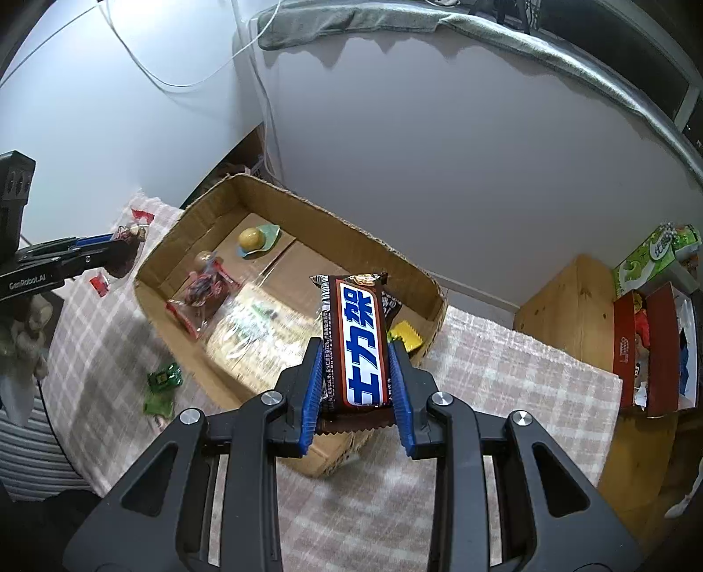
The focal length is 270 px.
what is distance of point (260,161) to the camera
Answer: Measured from the camera, point (260,161) is 74.6 centimetres away.
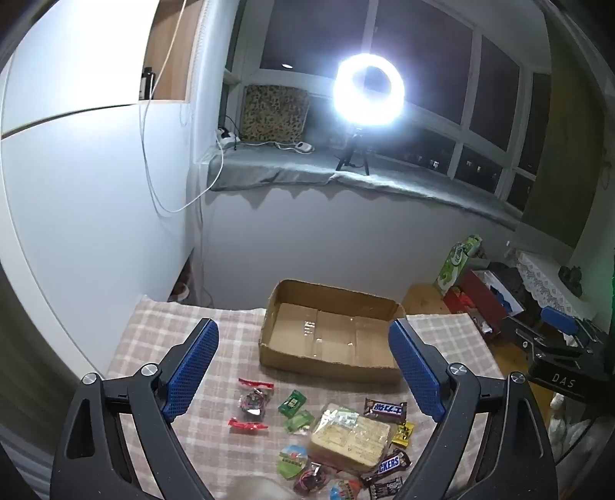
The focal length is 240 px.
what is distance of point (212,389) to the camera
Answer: Measured from the camera, point (212,389) is 30.5 centimetres away.
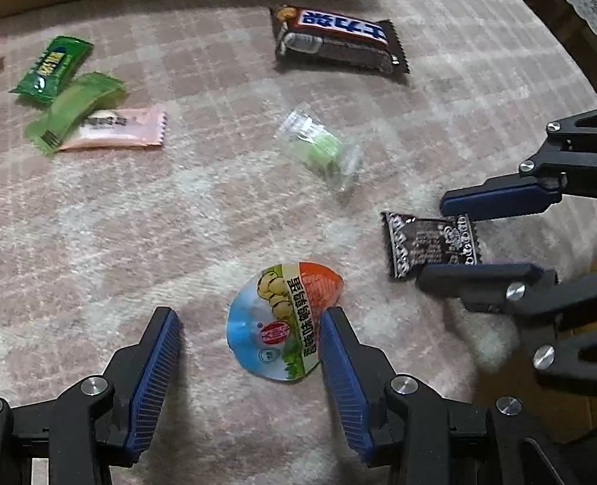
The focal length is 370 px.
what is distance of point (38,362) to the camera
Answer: Measured from the camera, point (38,362) is 9.9 centimetres away.
